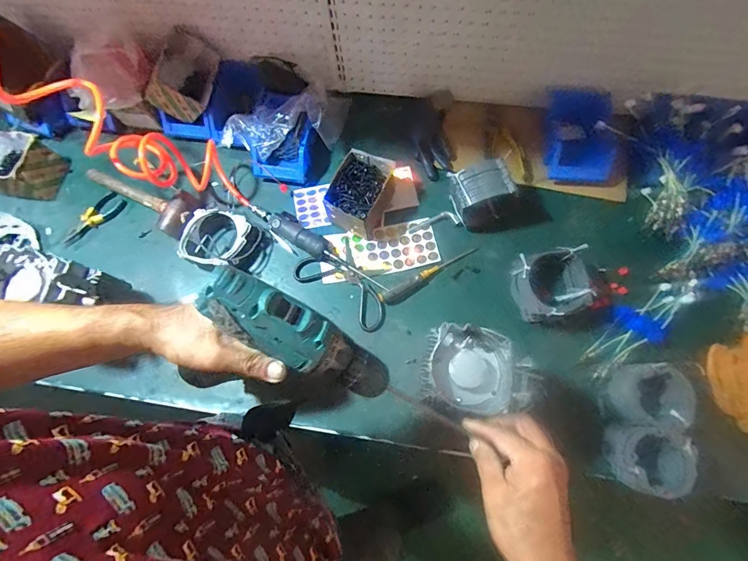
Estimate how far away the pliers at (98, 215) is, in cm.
85.0
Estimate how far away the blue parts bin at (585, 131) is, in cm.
80.3
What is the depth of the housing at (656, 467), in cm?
62.2
